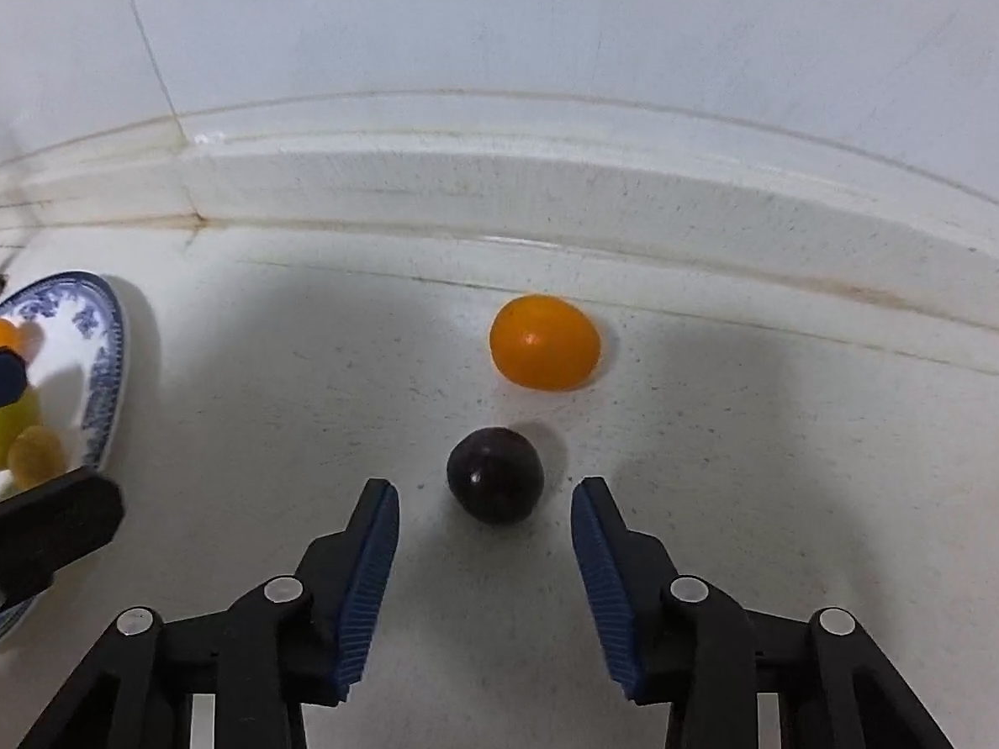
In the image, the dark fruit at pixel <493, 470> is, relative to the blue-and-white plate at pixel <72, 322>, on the right.
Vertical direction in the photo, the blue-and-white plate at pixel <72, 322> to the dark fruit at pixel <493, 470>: down.
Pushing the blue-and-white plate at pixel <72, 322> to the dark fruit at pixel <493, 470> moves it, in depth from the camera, closer
